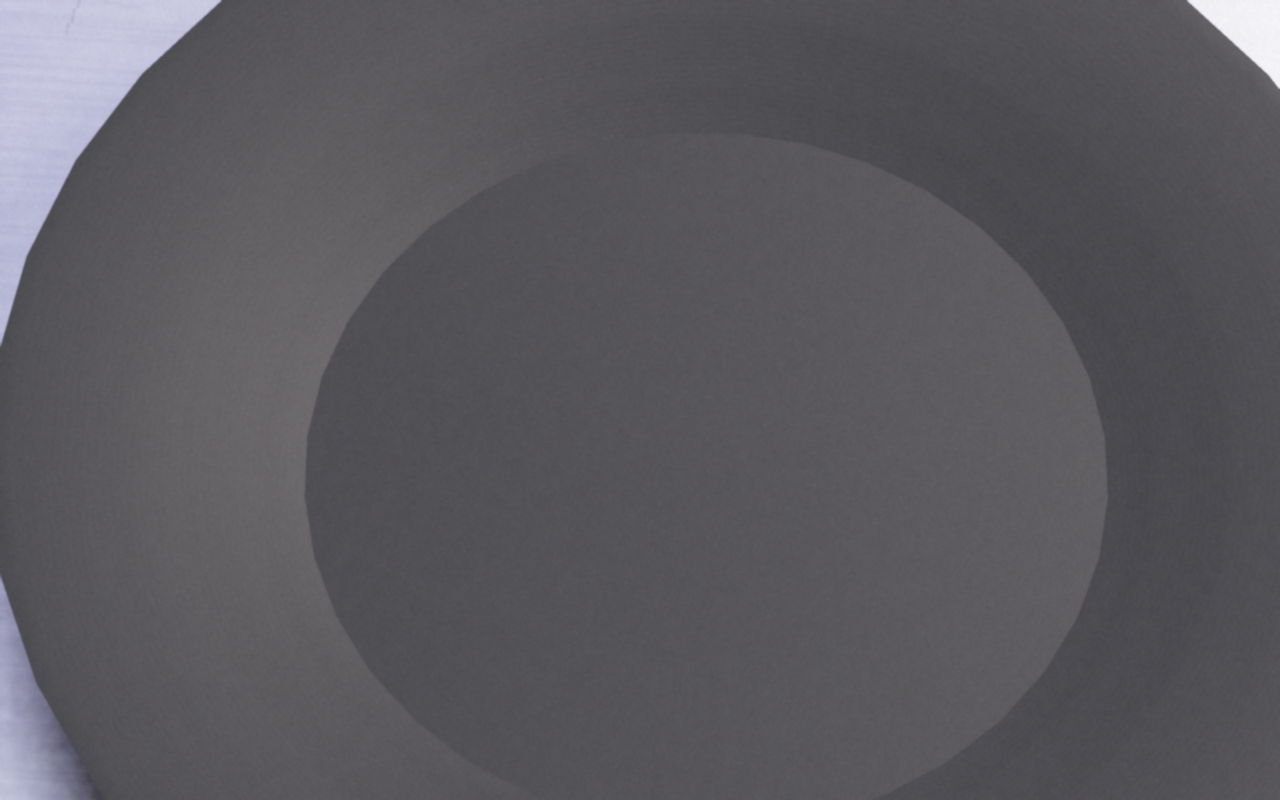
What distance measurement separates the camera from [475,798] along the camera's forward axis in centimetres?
65.1

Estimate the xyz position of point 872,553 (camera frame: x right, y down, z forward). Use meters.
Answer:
(0.033, 0.022, 0.673)

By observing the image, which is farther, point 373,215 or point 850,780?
point 373,215

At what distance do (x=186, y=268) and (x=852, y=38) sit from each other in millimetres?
105

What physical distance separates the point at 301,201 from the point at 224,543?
2.25 inches

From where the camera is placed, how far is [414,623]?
66.7cm

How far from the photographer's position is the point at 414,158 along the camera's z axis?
2.306 feet

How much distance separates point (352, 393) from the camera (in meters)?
0.686

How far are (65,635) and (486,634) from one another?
5.9cm

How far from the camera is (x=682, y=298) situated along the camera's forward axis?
0.695 metres

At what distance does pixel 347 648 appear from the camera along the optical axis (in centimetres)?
66.5

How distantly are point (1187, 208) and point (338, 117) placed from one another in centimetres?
12.5

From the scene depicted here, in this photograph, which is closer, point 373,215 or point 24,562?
point 24,562

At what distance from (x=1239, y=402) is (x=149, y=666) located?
15.8cm

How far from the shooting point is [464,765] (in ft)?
2.151

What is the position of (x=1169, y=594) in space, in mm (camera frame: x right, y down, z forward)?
(74, 27, 664)

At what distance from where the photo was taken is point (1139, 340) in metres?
0.687

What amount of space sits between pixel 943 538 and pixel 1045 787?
1.72 inches

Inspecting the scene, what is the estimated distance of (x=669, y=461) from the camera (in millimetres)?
681

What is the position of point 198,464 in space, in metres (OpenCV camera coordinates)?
(-0.062, 0.009, 0.674)
